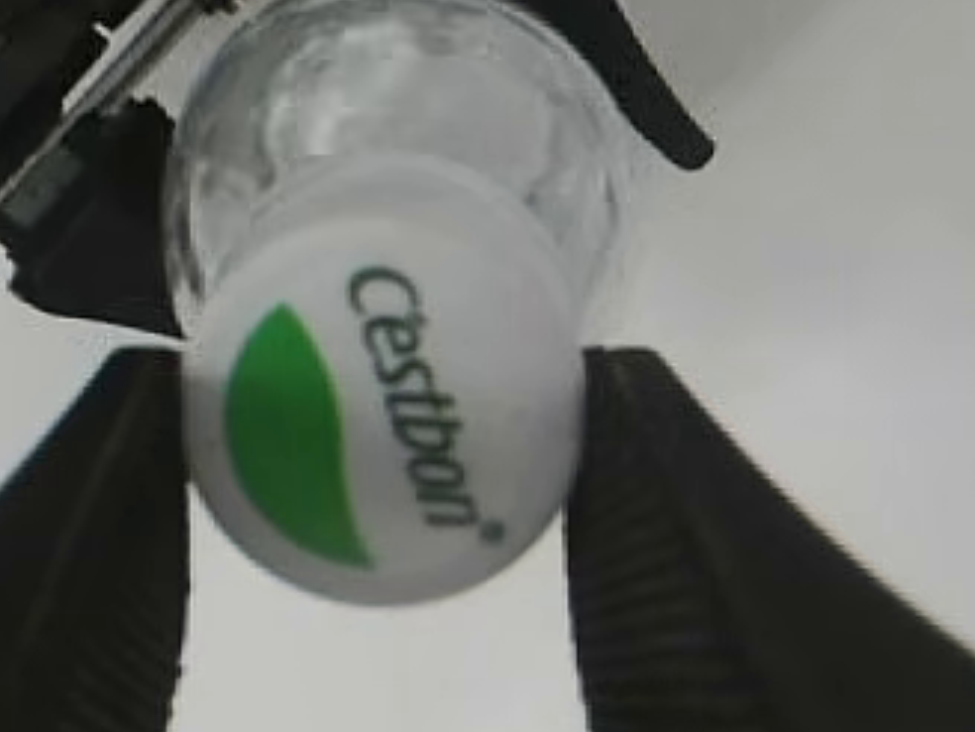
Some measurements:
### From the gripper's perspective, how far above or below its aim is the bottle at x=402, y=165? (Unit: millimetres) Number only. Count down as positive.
-25

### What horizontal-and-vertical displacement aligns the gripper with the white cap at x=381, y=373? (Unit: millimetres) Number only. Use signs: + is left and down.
0, -16

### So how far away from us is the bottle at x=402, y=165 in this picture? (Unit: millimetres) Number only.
114

